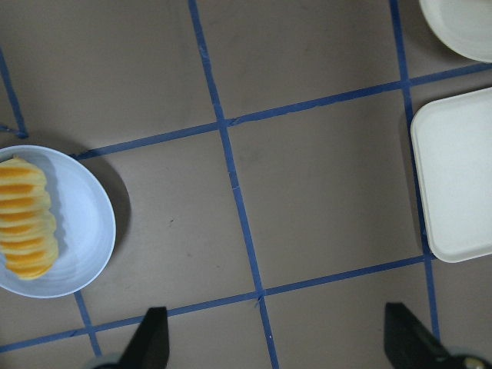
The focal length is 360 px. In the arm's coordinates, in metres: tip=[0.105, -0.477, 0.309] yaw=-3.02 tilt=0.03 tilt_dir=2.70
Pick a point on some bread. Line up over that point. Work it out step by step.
Bread: at (27, 218)
Where the gripper would land: (251, 197)
Error right in the picture ≈ -0.272 m
Error up in the picture ≈ -0.012 m
Picture right, in the arm's axes = (cos(yaw), sin(yaw)) = (cos(-3.02), sin(-3.02)) = (-0.993, -0.121)
Picture up, in the arm's axes = (-sin(yaw), cos(yaw)) = (0.121, -0.993)
Move = error right × picture right + error up × picture up = -0.272 × (-0.993, -0.121) + (-0.012) × (0.121, -0.993) = (0.269, 0.045) m
New position = tip + move = (0.105, -0.477) + (0.269, 0.045) = (0.374, -0.432) m
Length of the move = √(0.269² + 0.045²) = 0.273 m
Lined up already (within 0.02 m)? 0.273 ≥ 0.02, so no
